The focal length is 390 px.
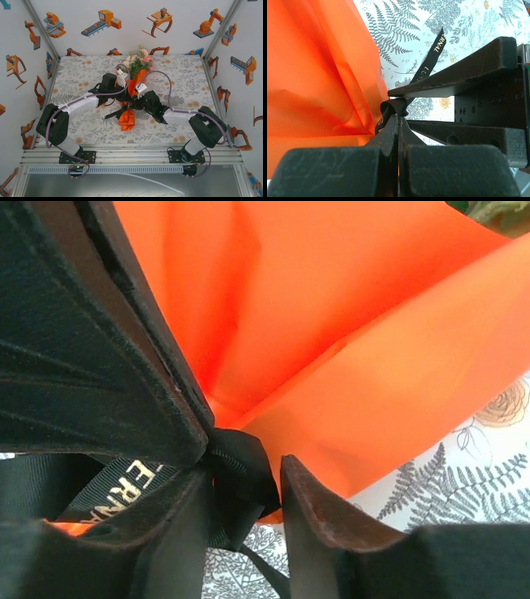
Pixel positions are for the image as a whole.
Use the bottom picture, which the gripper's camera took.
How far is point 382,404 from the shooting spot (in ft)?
0.535

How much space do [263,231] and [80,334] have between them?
0.412 feet

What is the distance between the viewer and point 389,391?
16.3 centimetres

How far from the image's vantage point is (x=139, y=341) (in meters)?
0.082

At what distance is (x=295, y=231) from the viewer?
180 mm

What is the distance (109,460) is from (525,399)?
9.22 inches

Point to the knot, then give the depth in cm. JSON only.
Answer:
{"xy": [234, 494], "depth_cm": 13.2}

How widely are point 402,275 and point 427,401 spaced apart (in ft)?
0.221

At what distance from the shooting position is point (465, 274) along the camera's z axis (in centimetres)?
16.5

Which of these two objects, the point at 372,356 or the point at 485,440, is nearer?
the point at 372,356

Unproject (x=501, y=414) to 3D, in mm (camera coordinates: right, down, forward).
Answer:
(140, 9, 233)

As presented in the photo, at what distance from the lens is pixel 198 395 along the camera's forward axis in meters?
0.109

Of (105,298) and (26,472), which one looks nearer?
(105,298)

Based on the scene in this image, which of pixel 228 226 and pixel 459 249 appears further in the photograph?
pixel 459 249

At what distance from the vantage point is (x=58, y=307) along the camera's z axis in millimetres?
71

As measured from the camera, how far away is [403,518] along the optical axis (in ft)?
0.710

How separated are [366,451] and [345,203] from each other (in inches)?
4.60

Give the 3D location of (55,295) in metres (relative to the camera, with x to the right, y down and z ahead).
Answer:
(-0.038, -0.019, 0.069)
